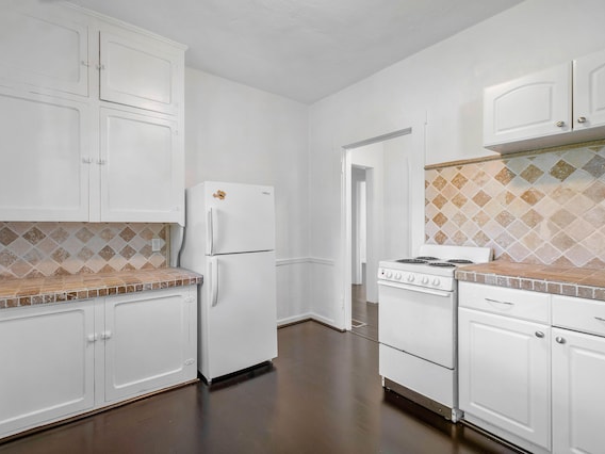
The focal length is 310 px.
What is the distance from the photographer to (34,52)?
196 cm

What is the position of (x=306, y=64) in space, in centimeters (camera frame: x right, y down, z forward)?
(3, -157, 303)

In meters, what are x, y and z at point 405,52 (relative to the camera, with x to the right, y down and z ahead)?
(0.92, -1.57, 2.86)

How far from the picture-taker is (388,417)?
6.71 feet

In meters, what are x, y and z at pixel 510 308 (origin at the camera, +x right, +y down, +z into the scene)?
(1.13, 0.45, 1.76)

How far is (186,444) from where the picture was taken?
174 centimetres

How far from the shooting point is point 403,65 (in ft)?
9.79

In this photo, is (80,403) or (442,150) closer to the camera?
(80,403)

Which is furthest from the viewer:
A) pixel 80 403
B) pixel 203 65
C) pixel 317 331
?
pixel 317 331

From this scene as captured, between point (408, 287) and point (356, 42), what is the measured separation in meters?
2.05

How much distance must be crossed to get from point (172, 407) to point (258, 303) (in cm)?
97

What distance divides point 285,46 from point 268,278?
2.03 metres

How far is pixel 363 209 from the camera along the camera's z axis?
6.25 metres

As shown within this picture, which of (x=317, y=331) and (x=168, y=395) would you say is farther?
(x=317, y=331)

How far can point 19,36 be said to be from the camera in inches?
75.1

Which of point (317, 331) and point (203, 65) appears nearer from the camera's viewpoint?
point (203, 65)

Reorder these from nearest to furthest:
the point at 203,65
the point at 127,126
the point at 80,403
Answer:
the point at 80,403 < the point at 127,126 < the point at 203,65

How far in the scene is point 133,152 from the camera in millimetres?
2361

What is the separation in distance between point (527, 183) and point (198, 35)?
272cm

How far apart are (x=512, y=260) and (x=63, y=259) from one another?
3333 mm

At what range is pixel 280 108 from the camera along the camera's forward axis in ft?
12.5

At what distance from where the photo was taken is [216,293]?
241 centimetres

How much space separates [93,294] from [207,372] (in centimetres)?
103
